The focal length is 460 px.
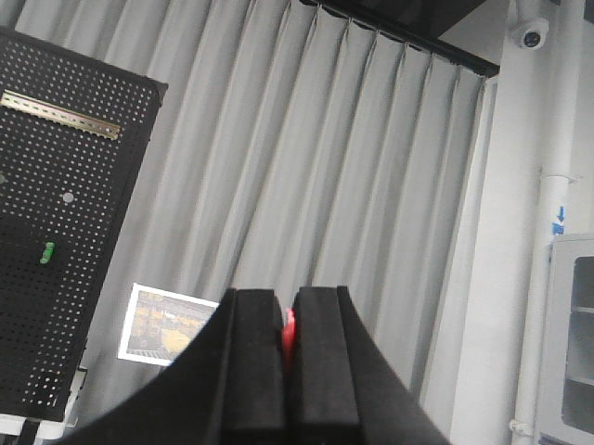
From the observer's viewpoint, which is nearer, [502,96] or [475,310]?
[475,310]

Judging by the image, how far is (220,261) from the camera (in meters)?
1.755

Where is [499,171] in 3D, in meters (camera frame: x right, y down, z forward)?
(1.003, -0.141, 2.177)

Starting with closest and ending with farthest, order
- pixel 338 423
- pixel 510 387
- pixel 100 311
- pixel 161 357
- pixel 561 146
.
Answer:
pixel 338 423
pixel 161 357
pixel 100 311
pixel 510 387
pixel 561 146

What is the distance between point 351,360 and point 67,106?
109.3 centimetres

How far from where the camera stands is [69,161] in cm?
101.1

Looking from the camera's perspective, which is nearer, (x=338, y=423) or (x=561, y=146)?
(x=338, y=423)

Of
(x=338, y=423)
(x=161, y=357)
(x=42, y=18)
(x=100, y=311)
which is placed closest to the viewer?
(x=338, y=423)

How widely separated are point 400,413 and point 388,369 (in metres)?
0.011

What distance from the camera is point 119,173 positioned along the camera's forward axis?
104.2cm

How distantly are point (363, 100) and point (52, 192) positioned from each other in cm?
146.0

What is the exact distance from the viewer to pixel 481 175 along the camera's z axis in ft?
7.129

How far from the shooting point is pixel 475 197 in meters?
2.155

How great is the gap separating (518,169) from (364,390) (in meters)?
2.399

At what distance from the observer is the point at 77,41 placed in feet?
5.667

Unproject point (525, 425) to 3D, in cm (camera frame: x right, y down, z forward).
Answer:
(94.4, 88.8, 182.6)

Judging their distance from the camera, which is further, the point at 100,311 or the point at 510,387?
the point at 510,387

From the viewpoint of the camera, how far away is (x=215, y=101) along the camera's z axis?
1.856m

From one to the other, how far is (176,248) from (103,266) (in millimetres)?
687

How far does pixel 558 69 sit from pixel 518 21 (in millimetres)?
330

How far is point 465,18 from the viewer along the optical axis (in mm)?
2781

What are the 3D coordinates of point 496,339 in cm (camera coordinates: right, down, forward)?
(91.1, 60.2, 201.5)

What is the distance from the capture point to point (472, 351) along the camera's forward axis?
78.05 inches
